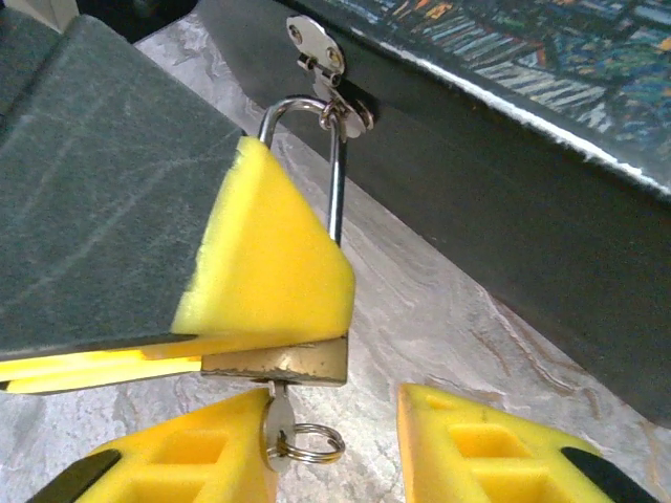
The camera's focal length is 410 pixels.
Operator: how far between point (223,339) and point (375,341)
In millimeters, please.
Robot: 89
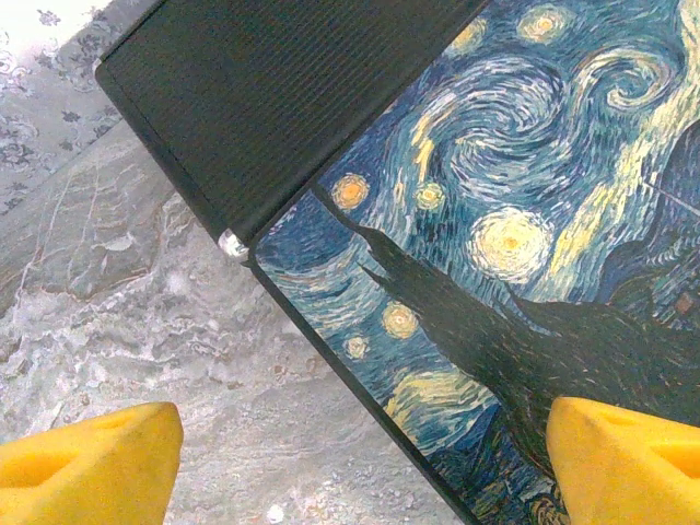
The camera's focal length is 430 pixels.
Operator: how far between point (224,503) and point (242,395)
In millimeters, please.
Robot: 67
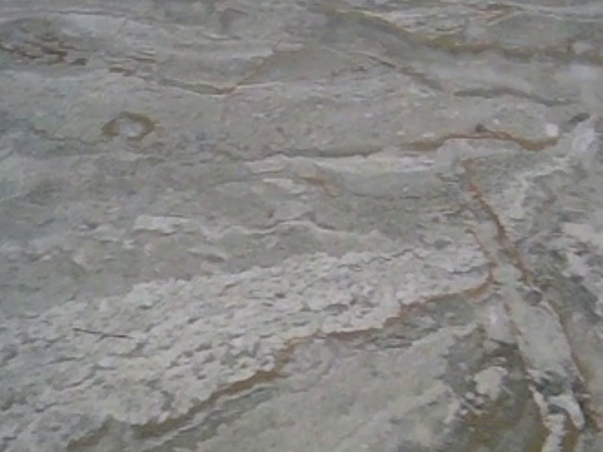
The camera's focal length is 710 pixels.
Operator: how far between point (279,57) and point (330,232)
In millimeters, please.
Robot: 70
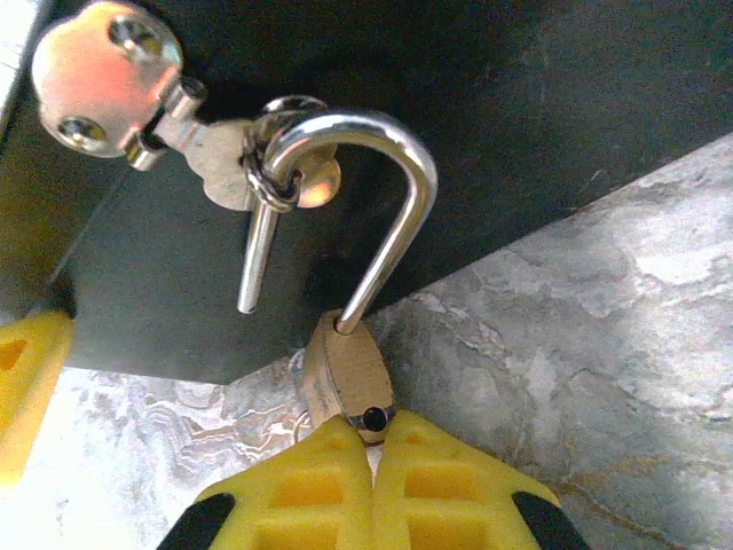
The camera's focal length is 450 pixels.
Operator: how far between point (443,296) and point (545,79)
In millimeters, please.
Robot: 56
